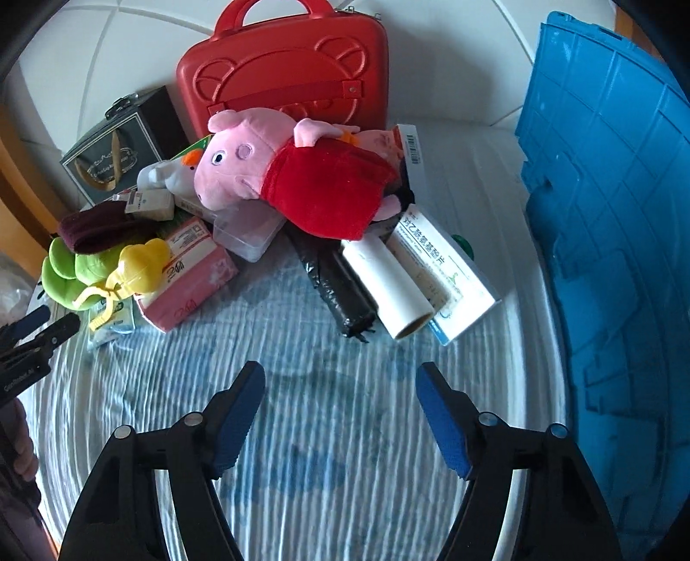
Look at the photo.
How far is the point at (177,145) from where the picture was taken? I need it in m. Digits only. 0.410
Guess how far the point at (344,363) is from the lens. I need it in m. Digits only. 0.239
Work out how far the point at (455,387) is from the camera's viewpoint. I need it in m. Digits only. 0.219
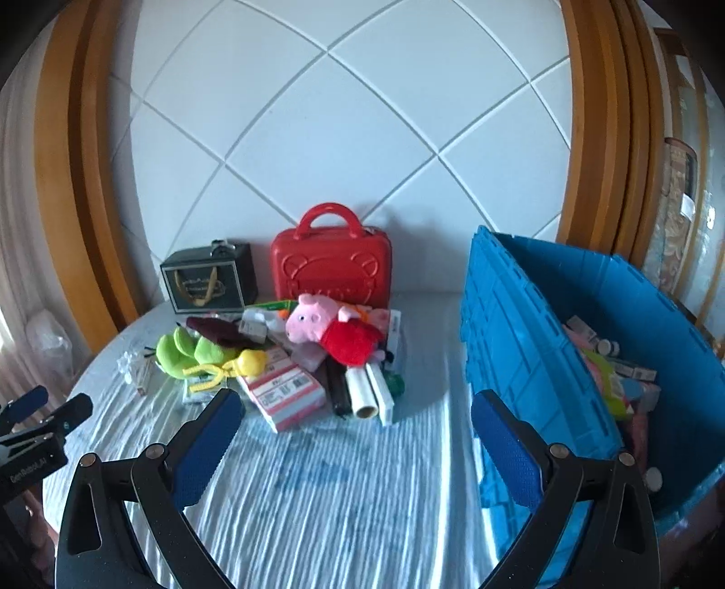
How far is the point at (545,291) from where the picture was taken? I need it in m. Digits only. 0.536
Guess how far the point at (513,423) is from the lens. I need it in m. Digits only. 0.079
Work out how far the point at (282,348) is from the camera's viewpoint. I need it in m. Digits only. 0.583
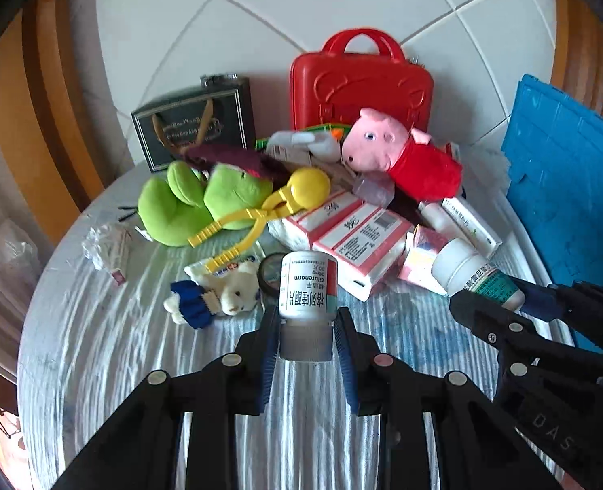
How far is the point at (352,45) from where the picture was taken? I need it in m. Digits only. 0.417
Guess how far the point at (424,122) is from the lens. I need it in m. Digits only. 0.438
Work out how far the point at (338,416) is from the camera's viewpoint. I need it in m. Digits only. 0.195
